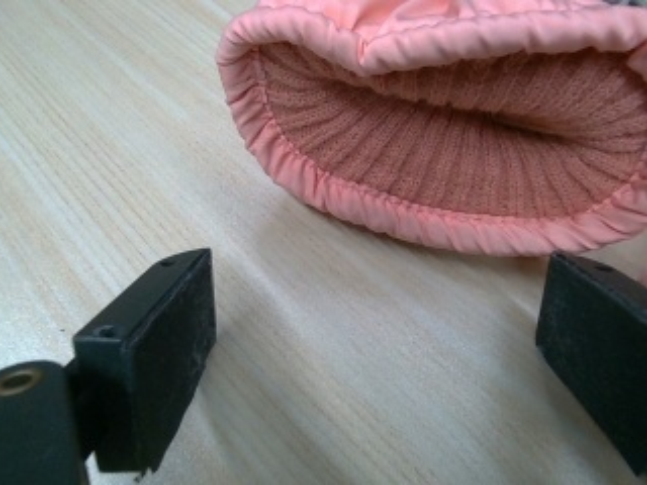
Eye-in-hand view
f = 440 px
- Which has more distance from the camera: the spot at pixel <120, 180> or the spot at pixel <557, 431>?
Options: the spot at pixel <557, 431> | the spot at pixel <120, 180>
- the spot at pixel <120, 180>
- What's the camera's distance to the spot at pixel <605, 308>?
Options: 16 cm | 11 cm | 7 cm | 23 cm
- 7 cm
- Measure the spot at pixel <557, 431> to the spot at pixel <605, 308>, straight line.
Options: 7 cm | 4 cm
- 4 cm
